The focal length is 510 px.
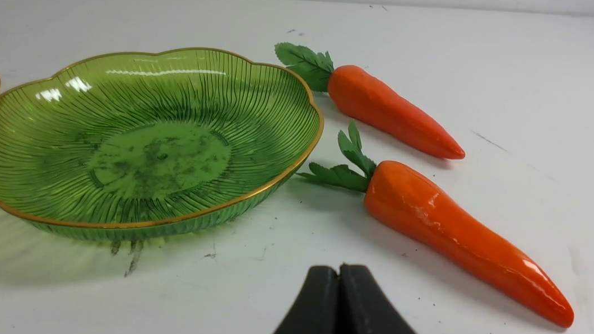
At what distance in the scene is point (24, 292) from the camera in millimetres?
302

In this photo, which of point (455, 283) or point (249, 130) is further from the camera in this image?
point (249, 130)

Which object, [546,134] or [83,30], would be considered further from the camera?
[83,30]

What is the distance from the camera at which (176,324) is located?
0.928ft

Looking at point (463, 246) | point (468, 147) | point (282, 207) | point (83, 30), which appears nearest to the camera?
point (463, 246)

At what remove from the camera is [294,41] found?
62.0cm

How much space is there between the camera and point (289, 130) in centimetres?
41.3

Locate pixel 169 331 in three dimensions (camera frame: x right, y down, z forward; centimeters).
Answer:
(-6.9, 8.9, 27.9)

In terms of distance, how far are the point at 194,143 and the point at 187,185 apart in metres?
0.057

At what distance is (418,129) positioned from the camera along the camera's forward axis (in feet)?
1.338

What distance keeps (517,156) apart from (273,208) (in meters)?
0.211

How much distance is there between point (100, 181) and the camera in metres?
0.386

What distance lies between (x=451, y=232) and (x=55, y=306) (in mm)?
233

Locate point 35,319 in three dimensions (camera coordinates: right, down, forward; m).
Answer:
(-0.143, 0.084, 0.287)

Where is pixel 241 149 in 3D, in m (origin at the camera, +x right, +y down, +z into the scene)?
(-0.045, -0.015, 0.420)

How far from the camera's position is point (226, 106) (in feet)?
1.517

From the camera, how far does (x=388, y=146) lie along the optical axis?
1.408 feet

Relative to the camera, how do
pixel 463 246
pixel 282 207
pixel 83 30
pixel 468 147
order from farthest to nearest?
pixel 83 30 > pixel 468 147 > pixel 282 207 > pixel 463 246

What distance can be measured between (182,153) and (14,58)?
0.925ft

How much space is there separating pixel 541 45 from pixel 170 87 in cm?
43.9

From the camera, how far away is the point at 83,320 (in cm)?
28.6

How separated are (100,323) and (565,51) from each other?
57.1 centimetres

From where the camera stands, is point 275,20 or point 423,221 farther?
point 275,20
